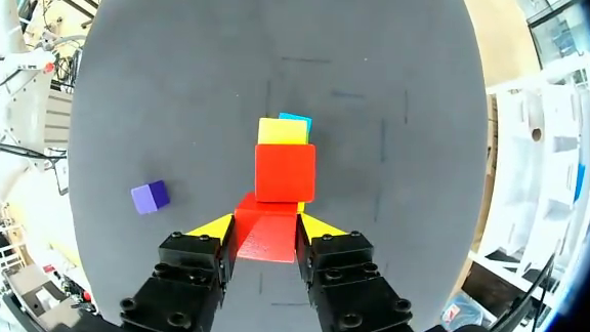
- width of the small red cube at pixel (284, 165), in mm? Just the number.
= 28
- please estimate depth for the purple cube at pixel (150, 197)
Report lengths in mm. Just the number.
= 197
